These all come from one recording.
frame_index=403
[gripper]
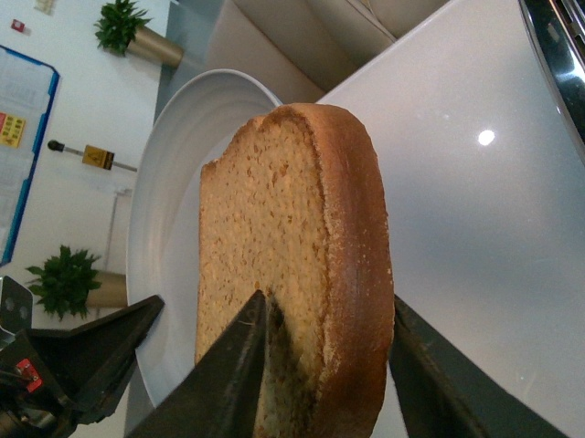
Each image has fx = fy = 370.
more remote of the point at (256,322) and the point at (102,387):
the point at (102,387)
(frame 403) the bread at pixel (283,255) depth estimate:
101 mm
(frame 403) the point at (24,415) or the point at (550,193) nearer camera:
the point at (24,415)
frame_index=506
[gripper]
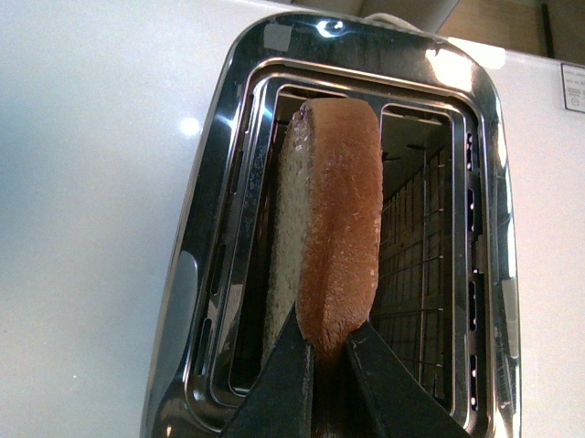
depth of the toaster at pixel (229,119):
177 mm
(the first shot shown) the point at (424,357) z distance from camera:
74 mm
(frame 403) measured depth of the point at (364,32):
626 mm
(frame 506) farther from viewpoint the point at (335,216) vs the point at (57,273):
the point at (57,273)
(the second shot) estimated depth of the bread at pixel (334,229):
80 mm
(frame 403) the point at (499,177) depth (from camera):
413 mm
